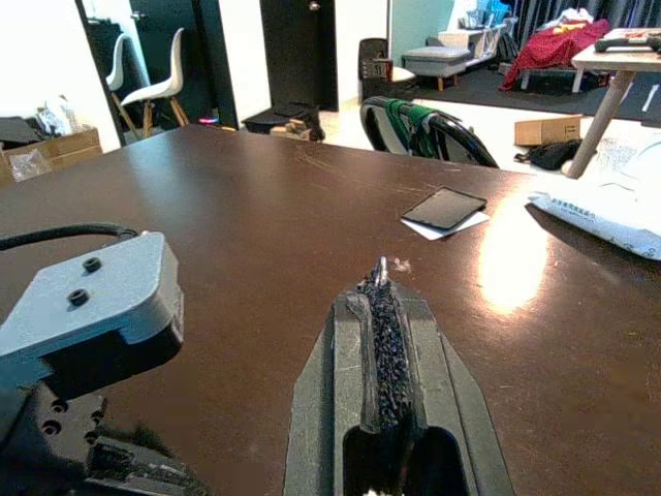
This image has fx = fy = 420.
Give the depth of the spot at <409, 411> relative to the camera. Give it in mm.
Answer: It's about 69 millimetres away.
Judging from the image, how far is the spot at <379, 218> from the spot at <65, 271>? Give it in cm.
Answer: Around 34 centimetres.
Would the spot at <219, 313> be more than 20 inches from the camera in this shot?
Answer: nope
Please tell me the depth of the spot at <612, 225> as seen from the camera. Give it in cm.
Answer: Roughly 37 centimetres.
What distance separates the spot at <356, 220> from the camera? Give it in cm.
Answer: Approximately 44 centimetres.
